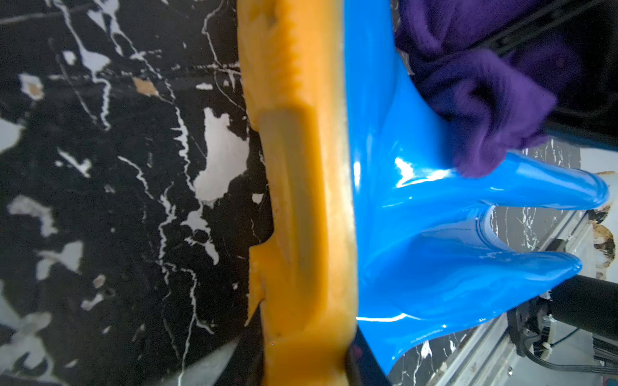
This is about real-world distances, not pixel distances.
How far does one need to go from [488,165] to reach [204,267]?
5.62 inches

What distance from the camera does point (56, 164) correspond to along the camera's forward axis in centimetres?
7.8

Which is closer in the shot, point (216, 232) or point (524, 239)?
point (216, 232)

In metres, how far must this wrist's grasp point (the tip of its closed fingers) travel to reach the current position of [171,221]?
0.07

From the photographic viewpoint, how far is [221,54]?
10.4 centimetres

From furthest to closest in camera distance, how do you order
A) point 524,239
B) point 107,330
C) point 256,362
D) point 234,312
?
point 524,239 → point 234,312 → point 107,330 → point 256,362

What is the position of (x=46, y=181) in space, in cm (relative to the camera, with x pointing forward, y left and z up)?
(7.7, 9.2, 0.2)

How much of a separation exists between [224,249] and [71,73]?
8.7cm

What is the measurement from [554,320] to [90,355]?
483 millimetres

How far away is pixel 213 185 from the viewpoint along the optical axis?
10.3 centimetres

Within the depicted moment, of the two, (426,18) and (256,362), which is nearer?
(256,362)

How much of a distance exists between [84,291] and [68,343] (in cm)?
1.8

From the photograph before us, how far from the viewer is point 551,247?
1.093ft

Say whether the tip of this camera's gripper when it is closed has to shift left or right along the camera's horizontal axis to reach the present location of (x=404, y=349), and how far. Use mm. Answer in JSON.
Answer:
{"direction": "right", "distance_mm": 65}

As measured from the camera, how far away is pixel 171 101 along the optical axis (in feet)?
0.31

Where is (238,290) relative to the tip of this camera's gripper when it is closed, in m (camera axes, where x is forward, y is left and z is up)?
(0.014, 0.032, 0.002)

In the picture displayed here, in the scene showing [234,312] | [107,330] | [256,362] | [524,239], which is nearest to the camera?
[256,362]

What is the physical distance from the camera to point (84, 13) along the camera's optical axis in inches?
3.19

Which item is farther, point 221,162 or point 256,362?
point 221,162

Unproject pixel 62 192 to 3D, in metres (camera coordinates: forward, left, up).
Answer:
(0.079, 0.088, -0.001)

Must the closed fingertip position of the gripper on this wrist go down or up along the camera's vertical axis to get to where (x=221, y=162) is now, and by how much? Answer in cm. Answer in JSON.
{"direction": "up", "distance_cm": 6.2}

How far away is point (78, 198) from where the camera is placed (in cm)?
8.1

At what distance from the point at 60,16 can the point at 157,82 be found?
33mm

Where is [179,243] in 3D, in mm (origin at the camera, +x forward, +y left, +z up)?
(97, 55, -23)

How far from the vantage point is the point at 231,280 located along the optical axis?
0.353 ft

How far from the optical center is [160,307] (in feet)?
0.31

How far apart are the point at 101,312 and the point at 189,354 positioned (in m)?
0.04
